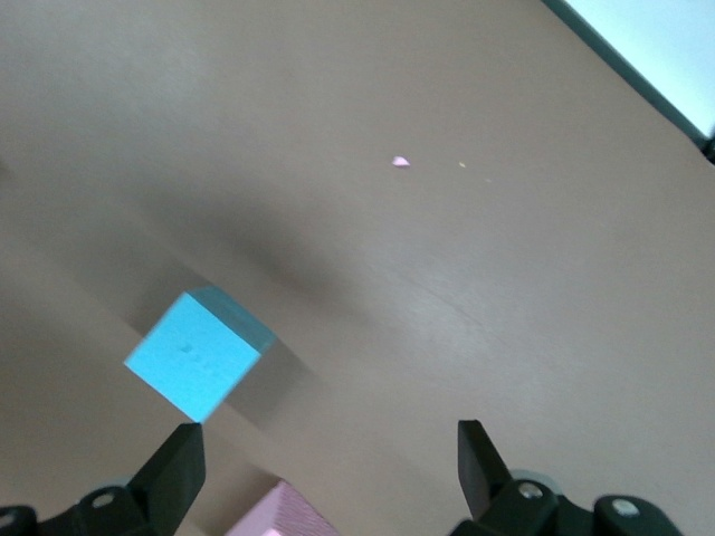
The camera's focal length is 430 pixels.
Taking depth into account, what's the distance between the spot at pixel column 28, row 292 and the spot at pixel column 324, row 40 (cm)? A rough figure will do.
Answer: I get 29 cm.
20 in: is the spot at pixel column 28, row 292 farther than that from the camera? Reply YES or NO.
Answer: NO
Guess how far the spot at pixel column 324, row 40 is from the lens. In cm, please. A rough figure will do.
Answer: It's about 32 cm away.
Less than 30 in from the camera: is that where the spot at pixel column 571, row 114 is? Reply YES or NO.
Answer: YES
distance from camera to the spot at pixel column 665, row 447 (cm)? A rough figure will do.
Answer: Roughly 34 cm from the viewpoint.
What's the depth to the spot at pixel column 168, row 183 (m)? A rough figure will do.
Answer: Somewhere near 0.32 m.
